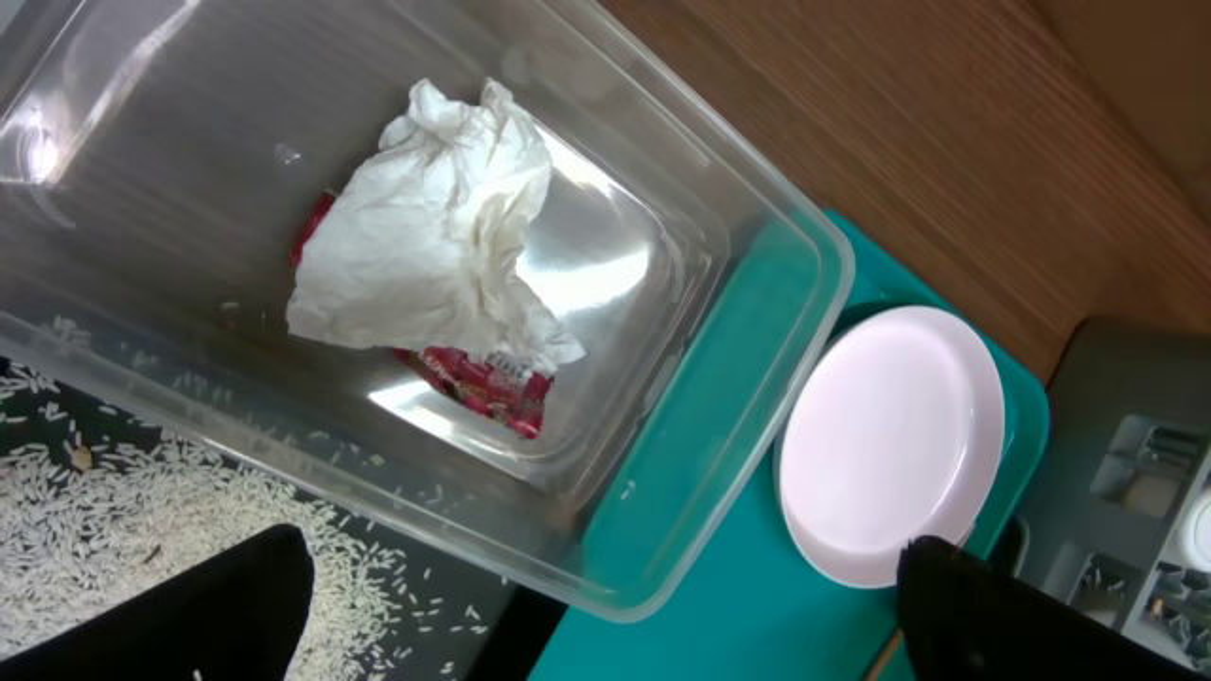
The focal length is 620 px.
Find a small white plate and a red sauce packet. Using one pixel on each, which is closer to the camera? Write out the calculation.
Small white plate: at (890, 447), depth ≈ 41.7 cm
Red sauce packet: at (494, 386), depth ≈ 27.5 cm
Compare the depths: 27.5 < 41.7
Closer: red sauce packet
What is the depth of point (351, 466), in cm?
29.5
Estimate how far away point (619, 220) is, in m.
0.325
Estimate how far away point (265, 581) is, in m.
0.083
